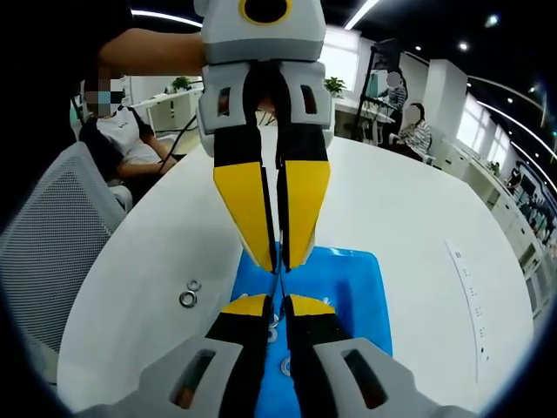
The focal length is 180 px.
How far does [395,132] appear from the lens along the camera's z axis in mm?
1783

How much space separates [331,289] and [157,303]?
18.5 cm

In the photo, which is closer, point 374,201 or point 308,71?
point 308,71

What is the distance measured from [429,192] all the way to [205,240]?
1.802 ft

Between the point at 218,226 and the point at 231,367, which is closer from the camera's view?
the point at 231,367

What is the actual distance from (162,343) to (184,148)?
2649 mm

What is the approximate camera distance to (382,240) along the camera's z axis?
24.3 centimetres

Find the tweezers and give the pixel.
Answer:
(281, 262)

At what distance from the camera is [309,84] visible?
9.1 cm

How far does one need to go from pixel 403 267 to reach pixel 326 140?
0.220m

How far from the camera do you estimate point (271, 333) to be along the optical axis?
0.138 metres

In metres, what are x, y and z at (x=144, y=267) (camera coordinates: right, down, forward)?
(-0.164, 0.066, 0.169)

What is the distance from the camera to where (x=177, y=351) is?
0.144 ft

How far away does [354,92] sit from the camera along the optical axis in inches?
123.52

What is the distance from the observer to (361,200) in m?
0.313

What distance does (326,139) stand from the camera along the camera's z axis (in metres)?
0.089

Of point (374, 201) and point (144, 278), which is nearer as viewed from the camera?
point (144, 278)

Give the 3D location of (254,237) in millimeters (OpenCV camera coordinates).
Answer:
(-10, 10, 73)
